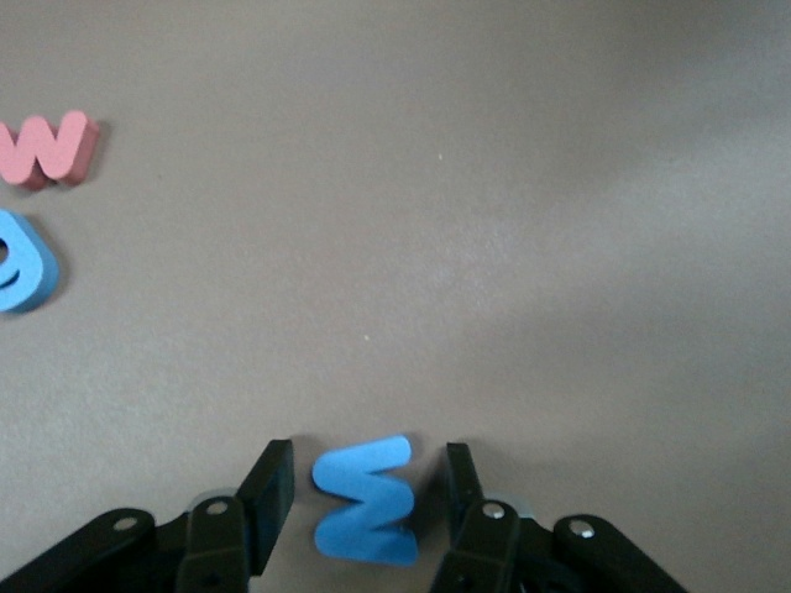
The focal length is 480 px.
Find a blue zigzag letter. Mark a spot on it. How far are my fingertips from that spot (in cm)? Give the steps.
Where the fingertips would meet: at (369, 482), depth ~ 16.4 cm
Blue zigzag letter: at (366, 499), depth ~ 14.9 cm
Forward = object depth - fingertip depth = 14.9 - 16.4 = -1.5 cm
Right of the fingertips ~ 0.0 cm
Down from the fingertips ~ -0.1 cm
Straight-line distance = sqrt(forward**2 + right**2 + down**2) = sqrt((-1.5)**2 + 0.0**2 + (-0.1)**2) = 1.5 cm
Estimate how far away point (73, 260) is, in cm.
16.7
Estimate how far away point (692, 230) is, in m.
0.170
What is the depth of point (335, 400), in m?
0.160
